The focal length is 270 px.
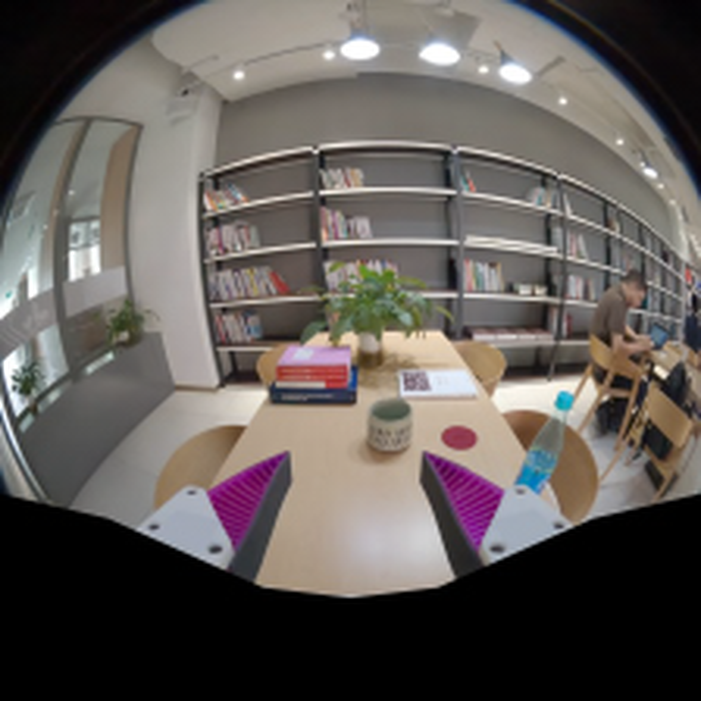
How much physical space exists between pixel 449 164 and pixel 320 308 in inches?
69.39

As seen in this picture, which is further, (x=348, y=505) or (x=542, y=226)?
(x=542, y=226)

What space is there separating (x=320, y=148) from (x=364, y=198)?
58.9 centimetres

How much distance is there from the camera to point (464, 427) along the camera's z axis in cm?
62.8

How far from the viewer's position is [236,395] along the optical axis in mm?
2355

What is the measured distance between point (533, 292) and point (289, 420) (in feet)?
7.566

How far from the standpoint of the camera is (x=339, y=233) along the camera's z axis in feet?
6.589

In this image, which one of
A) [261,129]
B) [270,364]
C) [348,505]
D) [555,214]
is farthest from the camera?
[261,129]

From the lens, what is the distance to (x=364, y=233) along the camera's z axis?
80.94 inches

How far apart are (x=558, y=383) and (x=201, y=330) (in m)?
3.460

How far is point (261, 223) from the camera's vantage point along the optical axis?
2.204m

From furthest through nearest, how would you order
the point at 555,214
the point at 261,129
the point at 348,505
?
the point at 261,129 > the point at 555,214 > the point at 348,505

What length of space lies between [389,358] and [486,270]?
59.80 inches

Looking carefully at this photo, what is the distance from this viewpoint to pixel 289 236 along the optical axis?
222.7 centimetres

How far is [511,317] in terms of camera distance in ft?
7.703

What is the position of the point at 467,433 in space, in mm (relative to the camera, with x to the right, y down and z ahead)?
(281, 203, 599)

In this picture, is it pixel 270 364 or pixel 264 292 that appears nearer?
pixel 270 364

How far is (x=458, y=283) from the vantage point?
2000 millimetres

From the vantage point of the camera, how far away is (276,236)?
7.328 ft

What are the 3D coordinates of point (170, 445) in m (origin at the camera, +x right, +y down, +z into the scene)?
(-1.347, 0.717, 1.608)

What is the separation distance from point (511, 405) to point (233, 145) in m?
3.503

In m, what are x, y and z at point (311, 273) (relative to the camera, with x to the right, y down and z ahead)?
(-0.355, -0.669, 2.340)

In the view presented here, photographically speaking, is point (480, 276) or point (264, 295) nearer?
point (480, 276)
